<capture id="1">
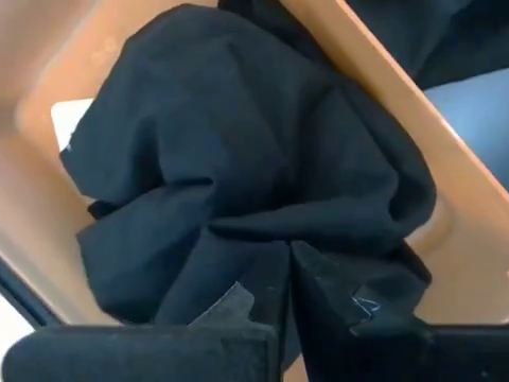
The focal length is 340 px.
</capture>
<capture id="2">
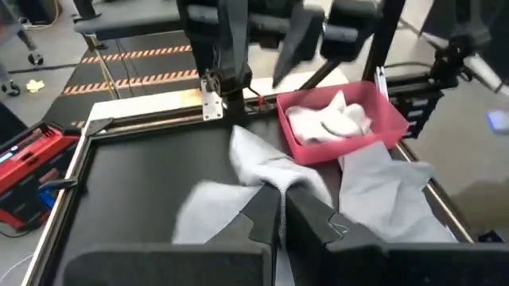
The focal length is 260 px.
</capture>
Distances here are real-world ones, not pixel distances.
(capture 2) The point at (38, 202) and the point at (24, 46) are 2.642 m apart.
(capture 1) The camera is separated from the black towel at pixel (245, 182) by 0.128 m.
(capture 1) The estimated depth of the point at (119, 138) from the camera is 0.155 m.
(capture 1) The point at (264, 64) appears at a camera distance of 0.138 m.
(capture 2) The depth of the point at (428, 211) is 0.465 m.
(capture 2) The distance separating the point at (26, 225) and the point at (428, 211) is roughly 1.750 m.
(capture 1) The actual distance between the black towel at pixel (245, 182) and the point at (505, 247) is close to 0.124 m.
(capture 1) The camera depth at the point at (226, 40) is 0.137 m.
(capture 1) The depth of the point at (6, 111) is 0.212 m.
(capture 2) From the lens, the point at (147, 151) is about 0.617 m away.
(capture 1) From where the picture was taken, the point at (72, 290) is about 0.180 m away.
